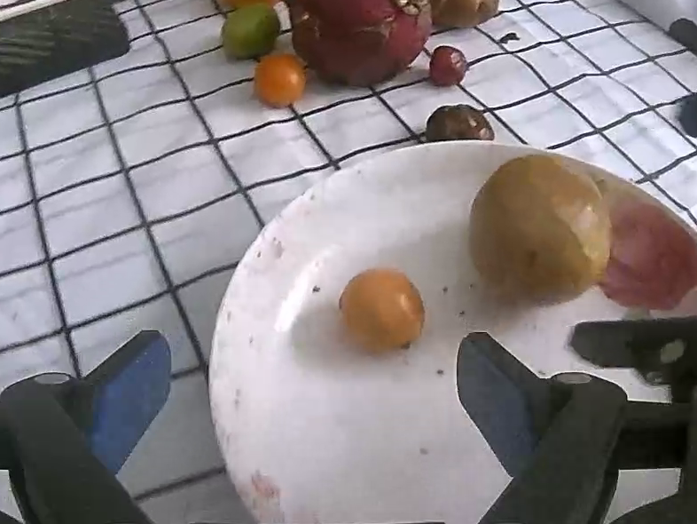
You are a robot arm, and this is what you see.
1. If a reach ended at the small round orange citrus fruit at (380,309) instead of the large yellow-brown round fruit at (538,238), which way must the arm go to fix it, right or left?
Right
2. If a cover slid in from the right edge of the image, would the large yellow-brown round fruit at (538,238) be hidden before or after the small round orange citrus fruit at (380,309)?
Before
